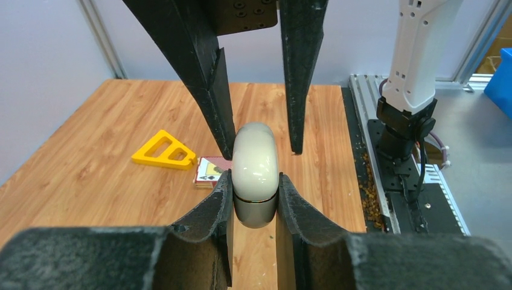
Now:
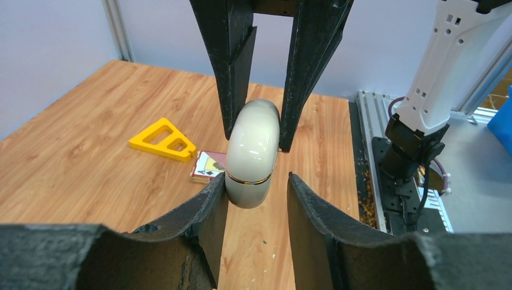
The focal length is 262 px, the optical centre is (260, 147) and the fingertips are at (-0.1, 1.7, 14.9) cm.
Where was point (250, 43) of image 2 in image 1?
[221, 65]
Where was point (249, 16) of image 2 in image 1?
[214, 40]
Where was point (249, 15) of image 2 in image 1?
[213, 39]
